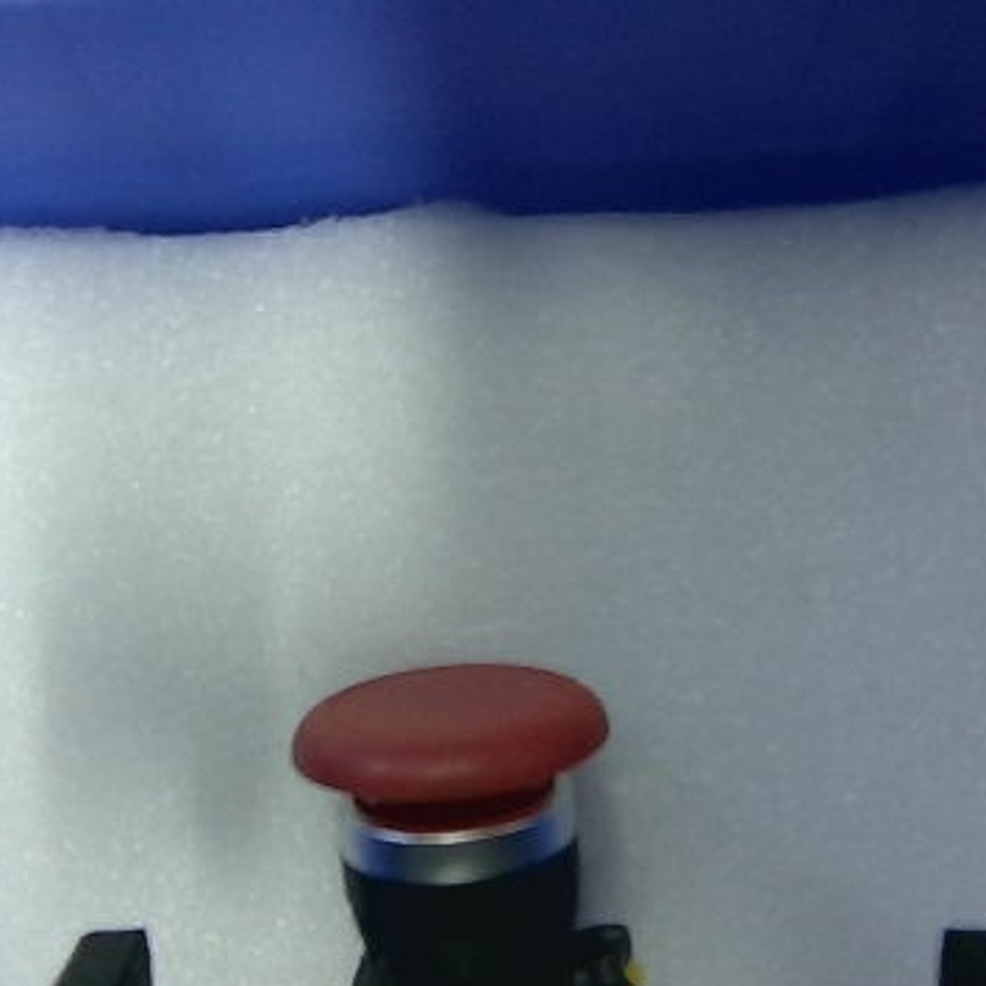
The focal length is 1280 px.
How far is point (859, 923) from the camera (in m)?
0.189
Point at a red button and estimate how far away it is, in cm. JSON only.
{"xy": [429, 745], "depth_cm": 15.3}
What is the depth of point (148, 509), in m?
0.186
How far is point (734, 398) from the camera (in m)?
0.184
